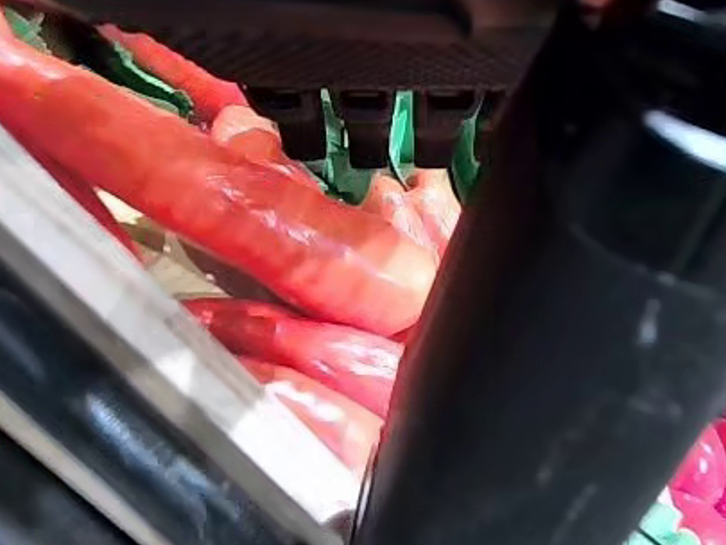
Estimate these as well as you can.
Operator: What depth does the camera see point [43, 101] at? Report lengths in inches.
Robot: 4.8
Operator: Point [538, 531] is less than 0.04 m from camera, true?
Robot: No.
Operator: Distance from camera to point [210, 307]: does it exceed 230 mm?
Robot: No.
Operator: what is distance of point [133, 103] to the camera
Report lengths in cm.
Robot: 13.1
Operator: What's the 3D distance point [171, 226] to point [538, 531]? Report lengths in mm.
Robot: 106
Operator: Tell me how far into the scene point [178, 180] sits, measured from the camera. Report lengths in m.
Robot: 0.134
